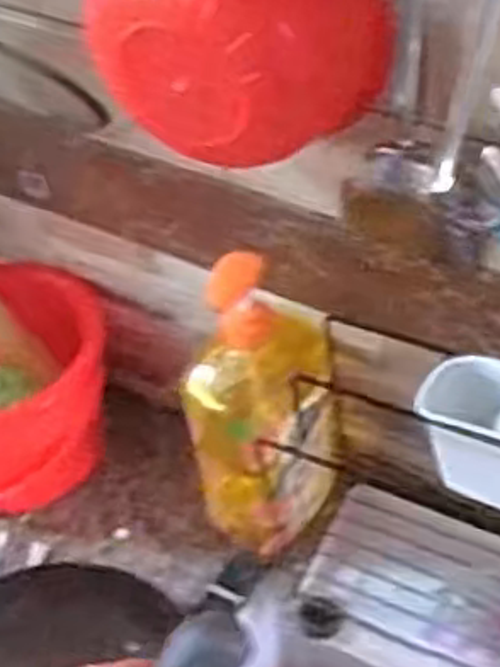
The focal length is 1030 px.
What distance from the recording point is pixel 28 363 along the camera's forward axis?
99.8 cm

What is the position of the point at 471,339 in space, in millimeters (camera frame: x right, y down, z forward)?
(164, 4, 752)

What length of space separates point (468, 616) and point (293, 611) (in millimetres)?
148

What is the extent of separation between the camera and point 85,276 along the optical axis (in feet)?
3.10

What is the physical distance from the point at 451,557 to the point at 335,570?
0.10 m

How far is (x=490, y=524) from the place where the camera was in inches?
33.32

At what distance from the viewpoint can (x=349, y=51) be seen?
1.959ft

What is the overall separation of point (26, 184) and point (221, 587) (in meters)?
0.39

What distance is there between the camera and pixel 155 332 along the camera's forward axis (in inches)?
38.06

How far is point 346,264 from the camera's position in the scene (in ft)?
2.48

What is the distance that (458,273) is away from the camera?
70.8cm

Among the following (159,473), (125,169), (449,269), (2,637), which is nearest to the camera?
(449,269)

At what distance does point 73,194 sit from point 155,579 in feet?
1.11

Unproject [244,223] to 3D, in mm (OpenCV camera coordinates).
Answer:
(-4, -83, 780)

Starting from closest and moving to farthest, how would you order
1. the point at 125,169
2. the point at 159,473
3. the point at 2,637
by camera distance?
the point at 125,169, the point at 2,637, the point at 159,473

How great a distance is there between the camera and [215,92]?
0.57m

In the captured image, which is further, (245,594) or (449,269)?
(245,594)

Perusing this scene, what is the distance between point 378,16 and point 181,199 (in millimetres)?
261

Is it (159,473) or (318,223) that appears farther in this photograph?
(159,473)

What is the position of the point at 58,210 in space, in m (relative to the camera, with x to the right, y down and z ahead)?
(-0.164, -0.107, 0.905)

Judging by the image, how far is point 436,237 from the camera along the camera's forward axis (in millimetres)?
699

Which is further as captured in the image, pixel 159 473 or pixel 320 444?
pixel 159 473

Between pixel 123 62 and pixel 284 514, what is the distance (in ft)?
1.39
